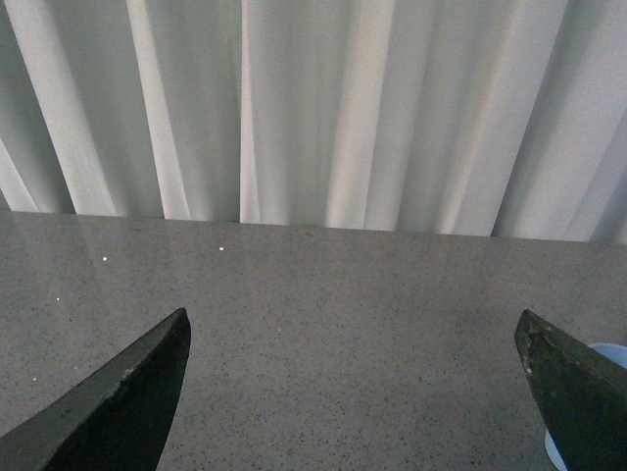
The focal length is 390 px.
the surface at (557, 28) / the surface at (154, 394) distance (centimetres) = 60.1
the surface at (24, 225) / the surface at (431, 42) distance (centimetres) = 71.4
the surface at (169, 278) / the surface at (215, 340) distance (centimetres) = 14.7
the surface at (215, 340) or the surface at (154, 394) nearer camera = surface at (154, 394)
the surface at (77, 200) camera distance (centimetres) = 67.7
